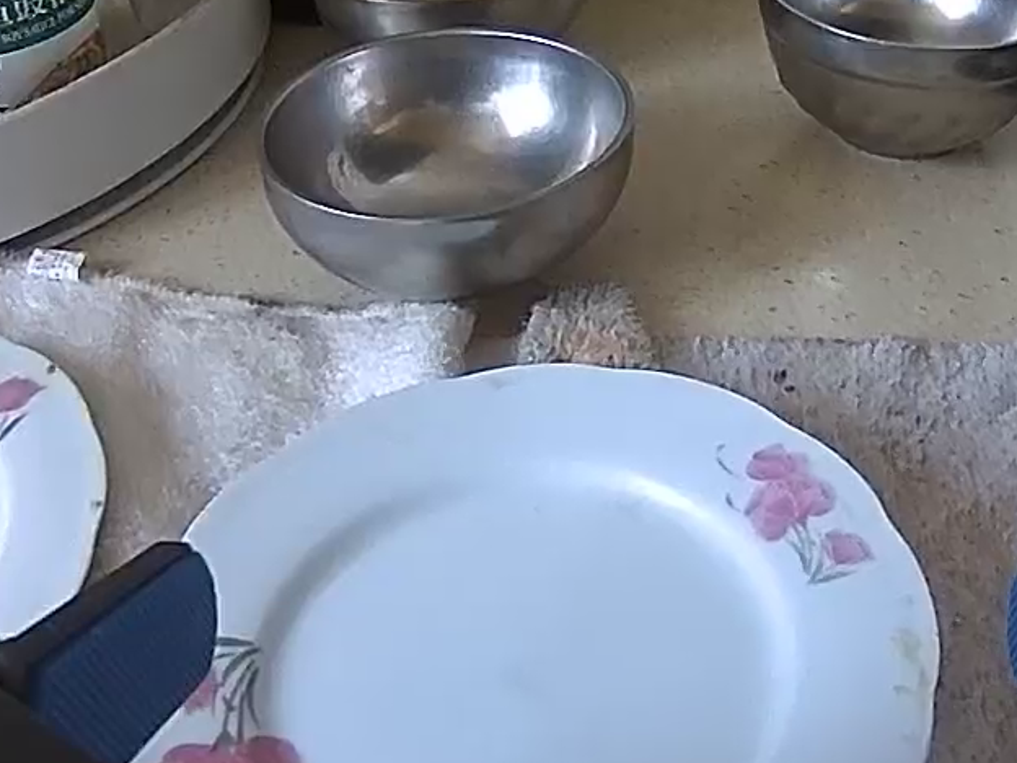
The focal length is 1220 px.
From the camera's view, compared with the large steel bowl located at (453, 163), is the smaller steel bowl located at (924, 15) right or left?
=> Right.
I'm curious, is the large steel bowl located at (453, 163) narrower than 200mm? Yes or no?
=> Yes.
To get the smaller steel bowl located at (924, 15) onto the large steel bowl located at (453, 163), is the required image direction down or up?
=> Down.
